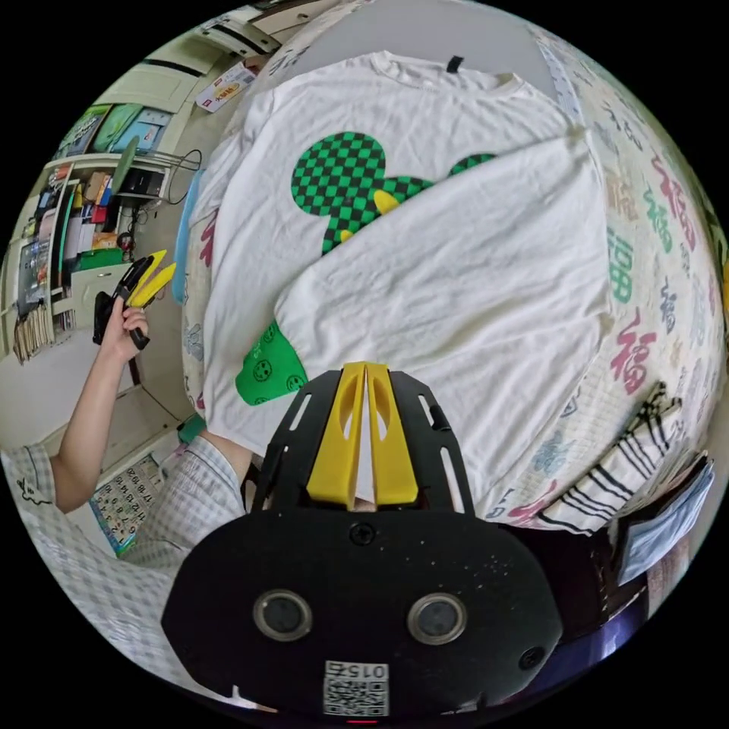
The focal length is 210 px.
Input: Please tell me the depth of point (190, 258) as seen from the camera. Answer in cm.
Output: 30.4
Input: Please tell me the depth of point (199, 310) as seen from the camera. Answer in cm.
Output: 33.8
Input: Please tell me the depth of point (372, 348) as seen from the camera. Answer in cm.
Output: 25.9
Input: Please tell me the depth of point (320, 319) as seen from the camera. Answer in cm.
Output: 26.0
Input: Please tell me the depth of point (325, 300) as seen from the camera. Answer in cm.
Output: 25.1
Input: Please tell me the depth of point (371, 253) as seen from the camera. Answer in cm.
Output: 22.0
